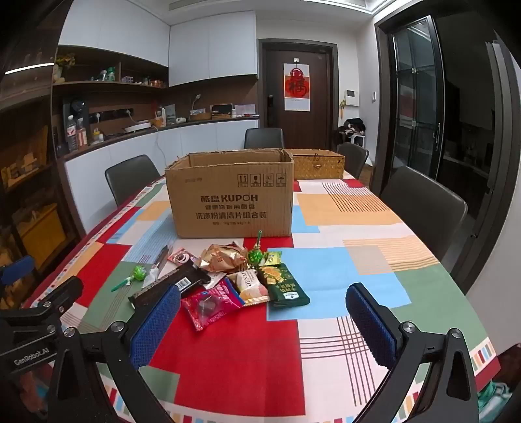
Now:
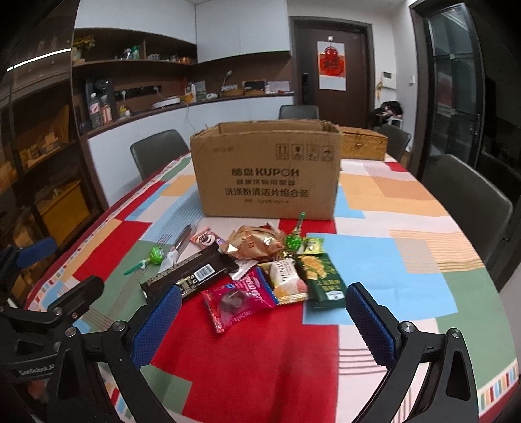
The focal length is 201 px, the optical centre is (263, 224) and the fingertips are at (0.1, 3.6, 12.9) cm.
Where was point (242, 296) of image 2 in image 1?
[215, 300]
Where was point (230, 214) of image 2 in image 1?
[200, 236]
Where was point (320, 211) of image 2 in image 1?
[277, 229]
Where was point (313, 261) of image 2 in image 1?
[272, 270]
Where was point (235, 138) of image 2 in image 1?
[203, 170]
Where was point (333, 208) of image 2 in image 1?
[289, 226]
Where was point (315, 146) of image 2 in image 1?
[270, 174]
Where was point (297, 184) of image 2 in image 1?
[256, 207]
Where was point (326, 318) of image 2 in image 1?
[286, 314]
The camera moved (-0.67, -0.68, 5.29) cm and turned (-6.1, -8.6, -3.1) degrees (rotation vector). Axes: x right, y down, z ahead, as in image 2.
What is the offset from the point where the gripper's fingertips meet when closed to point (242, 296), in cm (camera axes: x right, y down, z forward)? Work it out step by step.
Match in image 1: (215, 300)
Lens distortion: too large to triangulate
Depth ≈ 19.4 cm
Right of the camera ≈ -2.1 cm
Down from the camera ≈ 7.3 cm
From the fingertips = (right, down, depth) − fingertips = (-2.1, 7.3, 19.4) − (0.1, 3.6, 12.9) = (-2.2, 3.7, 6.5) cm
Is that point where the fingertips would close? no
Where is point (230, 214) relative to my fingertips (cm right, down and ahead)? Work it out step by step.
Match in image 1: (200, 236)
Lens distortion: small
Without the rotation = (200, 236) rotated by (6.1, 8.6, 3.1) degrees = (232, 212)
Parallax in x = 232 − 230 = 2 px, too small to triangulate
Depth ≈ 35.2 cm
Right of the camera = (x − centre x) × depth / focal length = (230 − 263) × 35.2 / 201 = -5.8 cm
Down from the camera = (y − centre y) × depth / focal length = (214 − 224) × 35.2 / 201 = -1.8 cm
From the fingertips = (right, down, depth) − fingertips = (-5.8, -1.8, 35.2) − (0.1, 3.6, 12.9) = (-5.9, -5.4, 22.3) cm
Is that point where the fingertips would close? no
